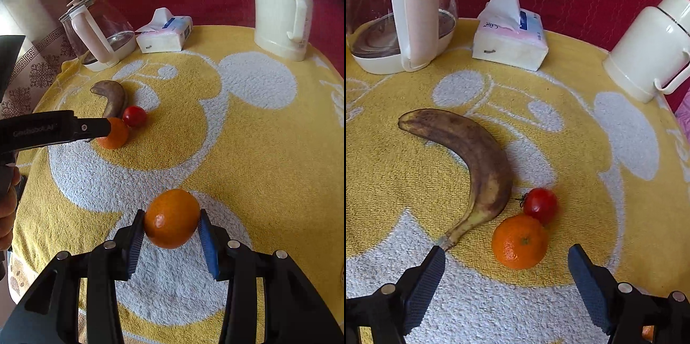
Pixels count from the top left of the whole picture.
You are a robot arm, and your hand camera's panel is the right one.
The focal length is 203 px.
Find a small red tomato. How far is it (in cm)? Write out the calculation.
Pixel: (540, 203)
Edge pixels: (524, 194), (556, 213)
Apparent size = sqrt((556 - 524)**2 + (213 - 194)**2) = 37 px
Real size ~ 2.9 cm
Depth = focal length * real size / apparent size = 203 * 2.9 / 37 = 15.9 cm
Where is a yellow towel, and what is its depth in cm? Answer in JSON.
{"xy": [360, 181], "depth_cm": 13.9}
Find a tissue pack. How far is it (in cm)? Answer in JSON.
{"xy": [508, 40], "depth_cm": 19.3}
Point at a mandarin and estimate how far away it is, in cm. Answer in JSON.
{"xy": [520, 242], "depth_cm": 12.8}
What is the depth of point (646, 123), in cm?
26.9
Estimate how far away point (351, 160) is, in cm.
14.1
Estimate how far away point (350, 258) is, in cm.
11.9
